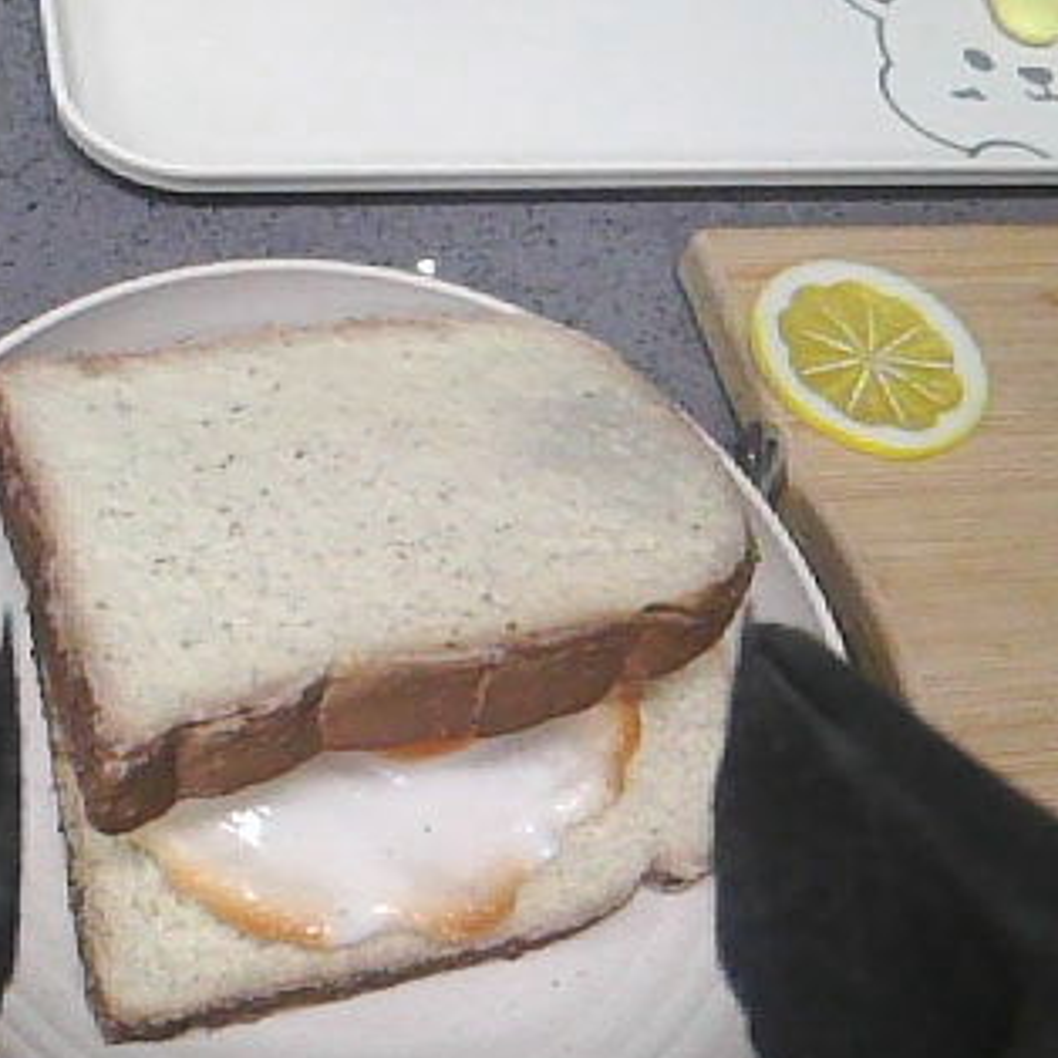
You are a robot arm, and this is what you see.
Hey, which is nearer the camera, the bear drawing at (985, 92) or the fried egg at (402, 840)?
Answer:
the fried egg
